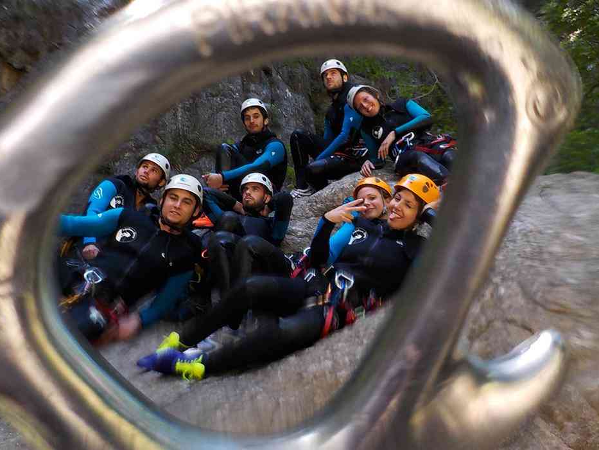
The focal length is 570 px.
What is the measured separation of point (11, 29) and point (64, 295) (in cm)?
562

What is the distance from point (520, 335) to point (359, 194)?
2.40m

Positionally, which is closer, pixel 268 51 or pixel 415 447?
pixel 268 51

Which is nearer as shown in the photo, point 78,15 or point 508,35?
point 508,35

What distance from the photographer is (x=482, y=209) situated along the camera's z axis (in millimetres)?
506

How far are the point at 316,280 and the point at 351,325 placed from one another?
2.97ft

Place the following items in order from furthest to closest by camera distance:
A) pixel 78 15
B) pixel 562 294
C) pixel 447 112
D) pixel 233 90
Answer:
1. pixel 233 90
2. pixel 447 112
3. pixel 78 15
4. pixel 562 294

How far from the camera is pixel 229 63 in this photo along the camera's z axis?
45 centimetres

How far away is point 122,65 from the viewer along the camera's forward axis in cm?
44

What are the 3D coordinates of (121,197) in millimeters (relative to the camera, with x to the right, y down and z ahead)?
(-1358, -209, 4390)

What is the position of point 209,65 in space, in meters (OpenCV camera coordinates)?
(-0.07, -0.12, 0.44)

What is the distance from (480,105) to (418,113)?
16.3ft

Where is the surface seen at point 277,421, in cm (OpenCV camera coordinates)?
(-3, 26, 75)

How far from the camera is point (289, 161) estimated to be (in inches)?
349

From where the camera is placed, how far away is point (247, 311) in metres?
2.72

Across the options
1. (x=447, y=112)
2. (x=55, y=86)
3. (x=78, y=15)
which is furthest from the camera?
(x=447, y=112)

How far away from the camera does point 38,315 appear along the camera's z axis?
1.55ft

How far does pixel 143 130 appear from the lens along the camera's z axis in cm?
800

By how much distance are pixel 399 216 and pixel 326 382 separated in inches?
61.8

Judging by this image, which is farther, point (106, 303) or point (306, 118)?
point (306, 118)

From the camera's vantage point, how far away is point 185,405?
1.21 meters

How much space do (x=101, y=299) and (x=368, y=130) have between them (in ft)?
10.6

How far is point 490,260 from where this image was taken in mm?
520
